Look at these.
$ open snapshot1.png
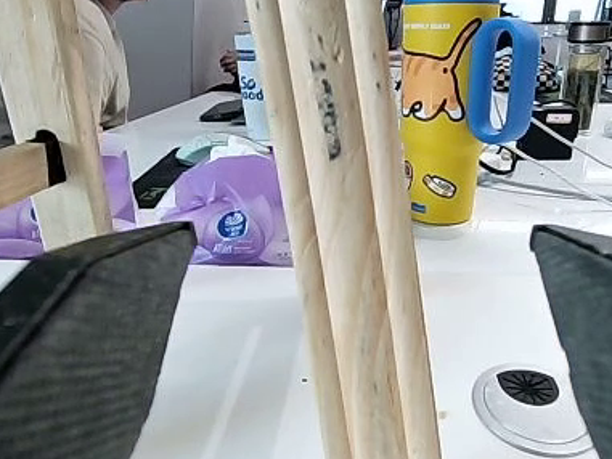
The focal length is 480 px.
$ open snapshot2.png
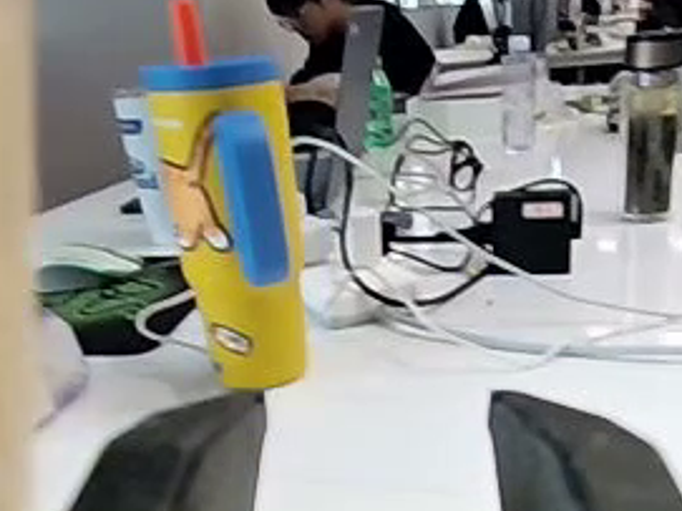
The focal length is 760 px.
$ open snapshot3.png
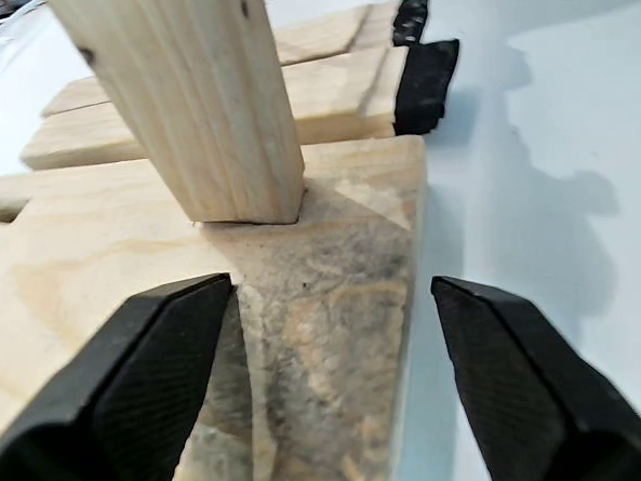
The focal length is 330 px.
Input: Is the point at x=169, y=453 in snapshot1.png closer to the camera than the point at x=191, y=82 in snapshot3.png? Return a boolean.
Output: false
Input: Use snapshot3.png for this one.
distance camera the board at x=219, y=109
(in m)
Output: 0.085
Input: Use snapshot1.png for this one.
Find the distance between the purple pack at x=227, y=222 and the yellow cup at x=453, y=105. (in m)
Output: 0.215
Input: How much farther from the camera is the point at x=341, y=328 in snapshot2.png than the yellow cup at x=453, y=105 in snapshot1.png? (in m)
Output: 0.150
